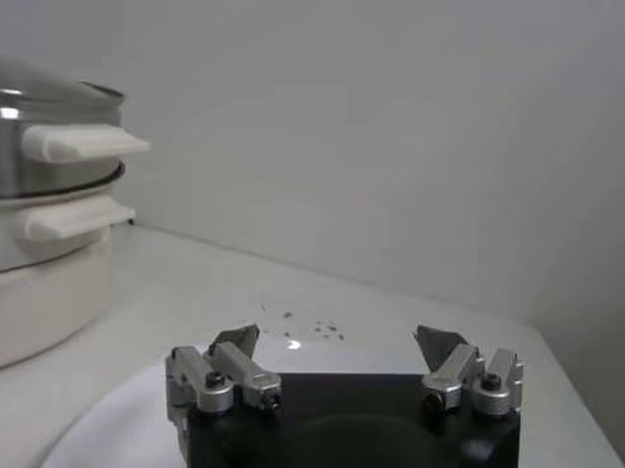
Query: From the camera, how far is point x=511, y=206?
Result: Approximately 560 mm.
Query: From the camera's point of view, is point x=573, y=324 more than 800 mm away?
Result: No.
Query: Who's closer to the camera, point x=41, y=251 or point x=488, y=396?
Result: Point x=488, y=396.
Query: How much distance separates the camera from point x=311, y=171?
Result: Approximately 605 mm.
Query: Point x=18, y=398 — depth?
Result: Approximately 318 mm.
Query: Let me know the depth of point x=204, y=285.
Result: Approximately 540 mm.
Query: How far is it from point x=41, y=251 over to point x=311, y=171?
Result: Approximately 363 mm.
